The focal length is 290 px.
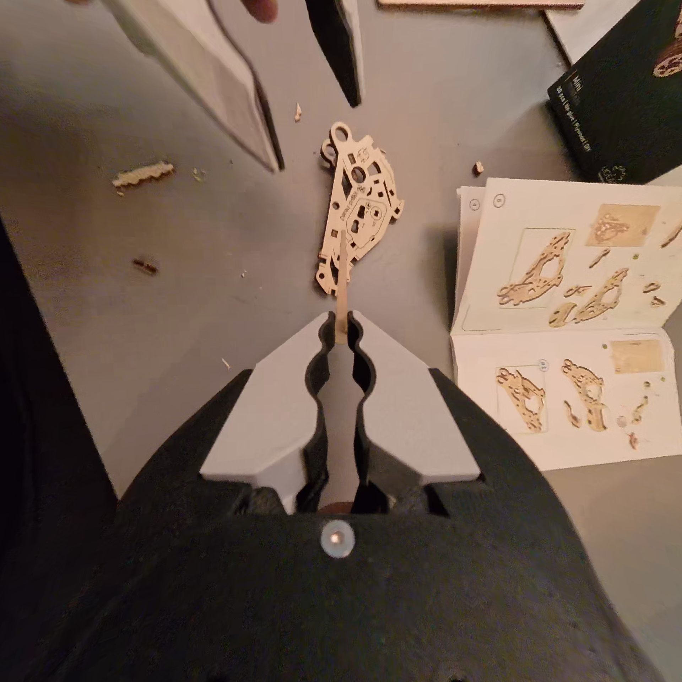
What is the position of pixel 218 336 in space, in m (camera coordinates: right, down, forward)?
(-0.070, -0.003, 0.162)

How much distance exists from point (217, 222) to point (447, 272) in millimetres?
146

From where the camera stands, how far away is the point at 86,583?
5.74 inches

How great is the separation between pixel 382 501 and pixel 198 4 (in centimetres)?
20.8

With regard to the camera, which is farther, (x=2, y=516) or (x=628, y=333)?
(x=628, y=333)

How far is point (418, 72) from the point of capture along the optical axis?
0.20 m

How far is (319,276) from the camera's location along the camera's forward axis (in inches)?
6.80

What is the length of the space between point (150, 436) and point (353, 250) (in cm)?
15.3

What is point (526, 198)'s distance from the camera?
0.15 m

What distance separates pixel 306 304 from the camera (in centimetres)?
17.2

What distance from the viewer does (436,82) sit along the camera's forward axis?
0.667 ft

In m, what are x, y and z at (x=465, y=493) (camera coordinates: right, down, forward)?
(0.026, 0.032, 0.060)

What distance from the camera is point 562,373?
190 mm

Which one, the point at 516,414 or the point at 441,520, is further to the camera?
the point at 516,414

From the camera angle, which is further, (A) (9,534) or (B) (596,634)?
(A) (9,534)

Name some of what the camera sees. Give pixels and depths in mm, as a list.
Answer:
- flat wooden model plate (360, 207): 175 mm
- open instruction booklet (561, 314): 184 mm
- black box (623, 110): 179 mm
- thin wooden stick (342, 280): 134 mm
- grey table (147, 331): 157 mm

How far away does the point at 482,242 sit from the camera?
15.4 cm
